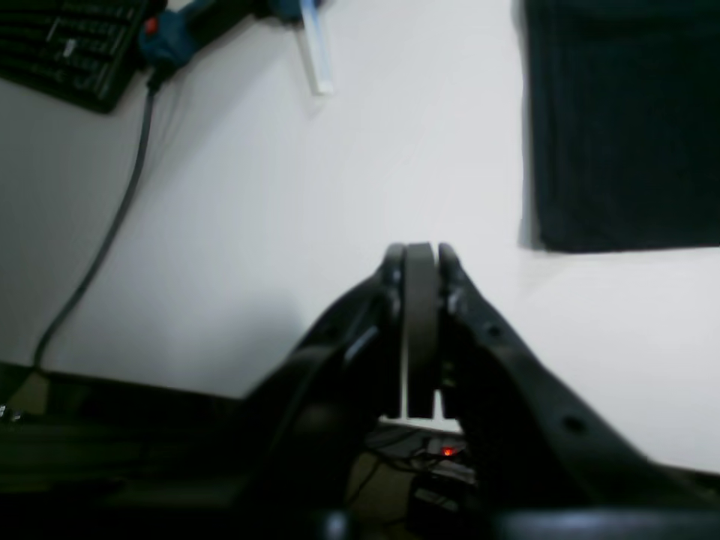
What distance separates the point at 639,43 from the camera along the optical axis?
0.678 feet

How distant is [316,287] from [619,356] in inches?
6.81

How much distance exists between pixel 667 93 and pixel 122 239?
1.389 feet

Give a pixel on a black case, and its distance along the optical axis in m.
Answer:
[55,46], 0.498 m

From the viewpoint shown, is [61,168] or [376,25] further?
[61,168]

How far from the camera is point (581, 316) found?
7.05 inches

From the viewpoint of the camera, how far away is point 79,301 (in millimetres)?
392

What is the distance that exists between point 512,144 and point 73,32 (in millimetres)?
505

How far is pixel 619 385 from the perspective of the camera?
16.3cm

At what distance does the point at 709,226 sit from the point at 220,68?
0.413 metres

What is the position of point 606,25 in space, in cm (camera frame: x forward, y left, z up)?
(22.0, -14.3, 14.3)

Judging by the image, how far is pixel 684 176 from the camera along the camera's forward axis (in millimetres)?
176

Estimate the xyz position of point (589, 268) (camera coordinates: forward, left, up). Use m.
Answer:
(0.185, -0.111, 0.001)

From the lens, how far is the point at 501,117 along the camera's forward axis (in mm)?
235

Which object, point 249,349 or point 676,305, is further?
point 249,349

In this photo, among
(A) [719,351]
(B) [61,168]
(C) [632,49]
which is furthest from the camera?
(B) [61,168]

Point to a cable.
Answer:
[113,232]

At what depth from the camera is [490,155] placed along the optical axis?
0.757 feet

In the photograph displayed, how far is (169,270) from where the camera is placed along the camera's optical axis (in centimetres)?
34.3
